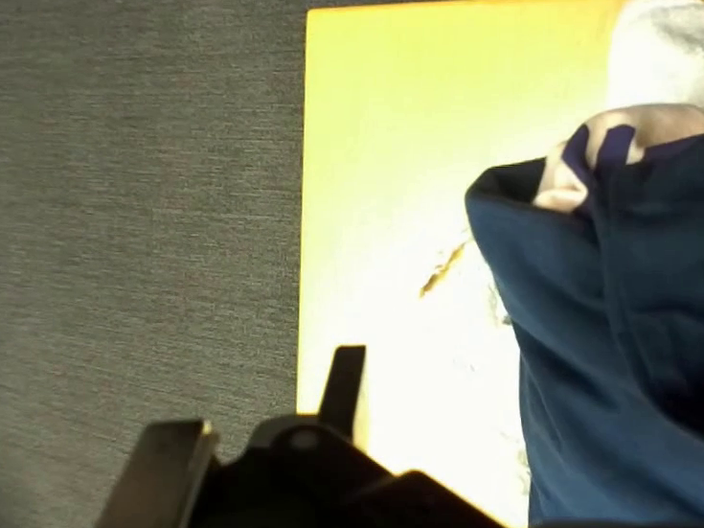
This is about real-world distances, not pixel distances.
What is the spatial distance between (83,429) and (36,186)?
0.579m

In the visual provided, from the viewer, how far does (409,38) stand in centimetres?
36.8

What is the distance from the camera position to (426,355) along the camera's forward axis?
0.378m

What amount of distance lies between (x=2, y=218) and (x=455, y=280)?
1722 mm

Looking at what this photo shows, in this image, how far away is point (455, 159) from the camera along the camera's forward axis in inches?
14.19

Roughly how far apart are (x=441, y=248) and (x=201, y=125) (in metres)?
1.184

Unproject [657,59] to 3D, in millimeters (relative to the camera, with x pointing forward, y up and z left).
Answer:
(274, 82, -123)

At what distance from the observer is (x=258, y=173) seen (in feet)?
4.608

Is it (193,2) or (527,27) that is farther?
(193,2)

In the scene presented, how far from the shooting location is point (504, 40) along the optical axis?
0.342 m

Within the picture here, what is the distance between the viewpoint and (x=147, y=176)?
1560mm

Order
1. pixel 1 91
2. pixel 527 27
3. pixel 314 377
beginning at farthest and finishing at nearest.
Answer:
1. pixel 1 91
2. pixel 314 377
3. pixel 527 27

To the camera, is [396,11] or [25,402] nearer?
[396,11]

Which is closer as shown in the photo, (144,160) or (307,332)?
(307,332)

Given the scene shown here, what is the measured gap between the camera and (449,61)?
0.358 metres

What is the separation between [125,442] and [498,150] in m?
1.511

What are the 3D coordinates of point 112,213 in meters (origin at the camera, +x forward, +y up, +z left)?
(1.622, 0.109, 0.516)

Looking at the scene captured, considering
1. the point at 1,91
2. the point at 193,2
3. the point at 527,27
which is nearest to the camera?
the point at 527,27

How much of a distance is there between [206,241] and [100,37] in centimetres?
50.4

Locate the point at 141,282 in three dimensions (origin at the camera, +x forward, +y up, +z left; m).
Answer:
(1.594, -0.041, 0.450)

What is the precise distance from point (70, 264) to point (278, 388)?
0.624 metres

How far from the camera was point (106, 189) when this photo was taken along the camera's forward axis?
5.334ft

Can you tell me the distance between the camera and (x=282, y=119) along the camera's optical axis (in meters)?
1.364
